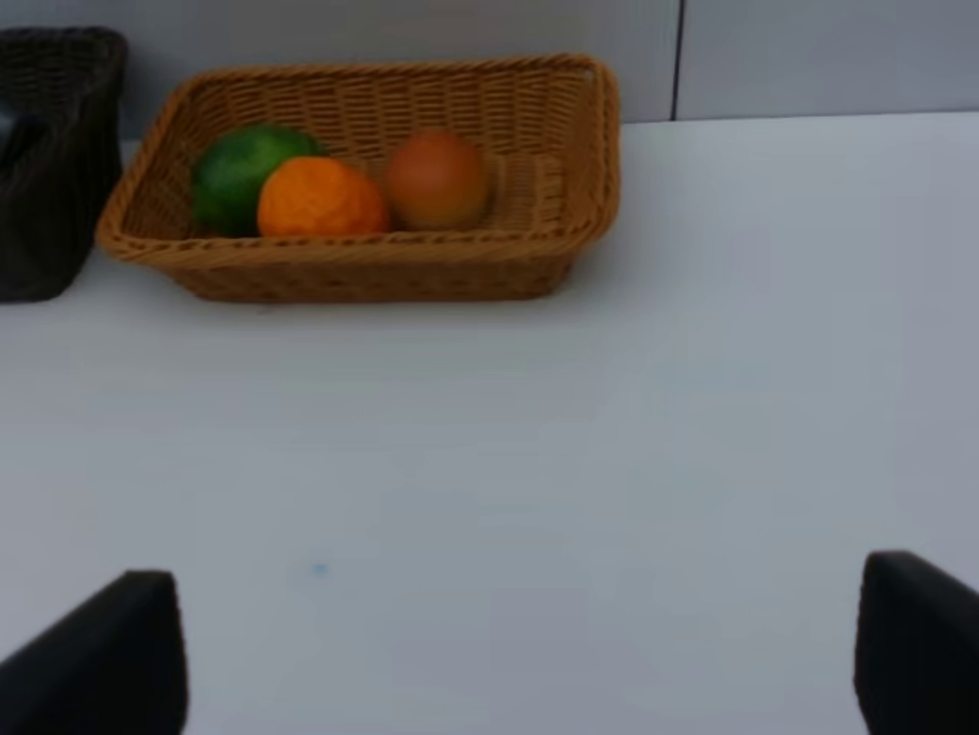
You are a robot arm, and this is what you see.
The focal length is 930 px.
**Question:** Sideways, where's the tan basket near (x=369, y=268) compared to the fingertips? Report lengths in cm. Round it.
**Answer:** 6 left

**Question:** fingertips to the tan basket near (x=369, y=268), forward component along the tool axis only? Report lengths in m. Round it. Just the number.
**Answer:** 0.40

